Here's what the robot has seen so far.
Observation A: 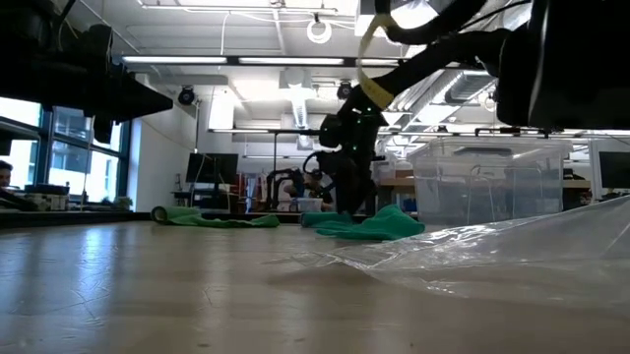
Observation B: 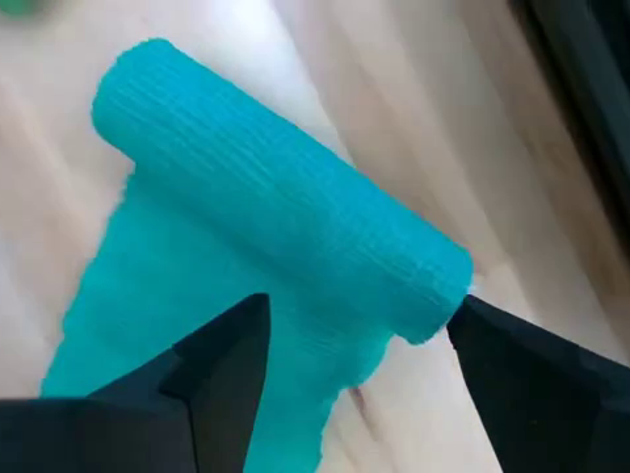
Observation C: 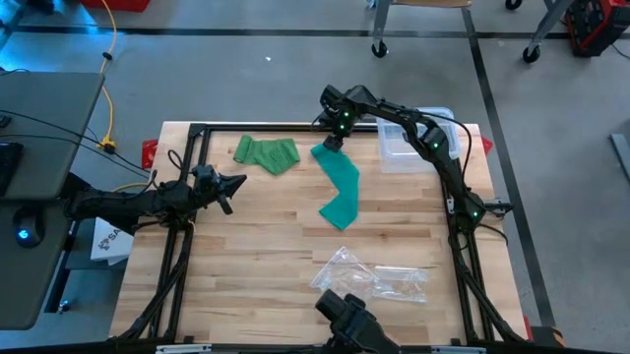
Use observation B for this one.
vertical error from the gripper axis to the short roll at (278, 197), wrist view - Up 3.1 cm.
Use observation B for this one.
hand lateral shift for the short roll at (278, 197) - Left 2.1 cm.
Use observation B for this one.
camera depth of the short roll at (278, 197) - 9.4 cm.
